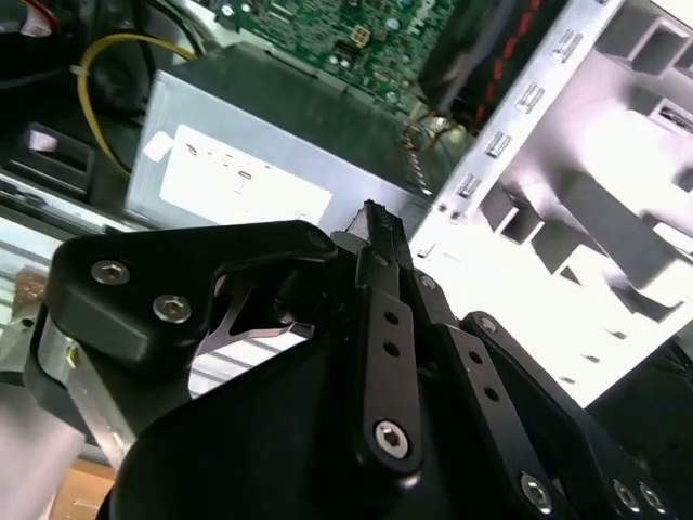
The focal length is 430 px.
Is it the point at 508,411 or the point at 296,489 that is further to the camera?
the point at 508,411

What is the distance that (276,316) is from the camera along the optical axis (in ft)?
0.371

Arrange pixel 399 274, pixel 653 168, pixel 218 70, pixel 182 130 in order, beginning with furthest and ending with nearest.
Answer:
pixel 653 168 > pixel 218 70 > pixel 182 130 > pixel 399 274

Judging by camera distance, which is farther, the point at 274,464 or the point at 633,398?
the point at 633,398

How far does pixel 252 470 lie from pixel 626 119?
1.267 feet

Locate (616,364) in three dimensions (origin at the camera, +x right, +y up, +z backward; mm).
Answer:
(307, -122, -481)

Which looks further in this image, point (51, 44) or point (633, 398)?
point (633, 398)

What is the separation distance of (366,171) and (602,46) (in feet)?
0.747

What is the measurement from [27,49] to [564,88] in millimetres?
373

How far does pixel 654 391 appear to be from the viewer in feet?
5.426

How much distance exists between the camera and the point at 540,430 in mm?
95

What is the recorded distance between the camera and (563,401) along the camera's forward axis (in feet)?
0.324

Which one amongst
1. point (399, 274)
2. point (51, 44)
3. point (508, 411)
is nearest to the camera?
point (508, 411)

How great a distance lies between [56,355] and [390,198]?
0.164m

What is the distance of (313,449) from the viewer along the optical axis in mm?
67

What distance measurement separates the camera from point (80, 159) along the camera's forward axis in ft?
0.715

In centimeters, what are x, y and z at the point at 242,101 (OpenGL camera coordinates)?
(-4.9, 7.4, -20.4)

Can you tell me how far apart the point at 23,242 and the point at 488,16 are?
0.827ft

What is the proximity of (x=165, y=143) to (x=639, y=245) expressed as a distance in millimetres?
285

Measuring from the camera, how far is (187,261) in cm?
8.9

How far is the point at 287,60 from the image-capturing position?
31.8 cm

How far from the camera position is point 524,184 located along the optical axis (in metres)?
0.367

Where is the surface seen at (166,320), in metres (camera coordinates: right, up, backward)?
(-0.031, -0.011, -0.074)
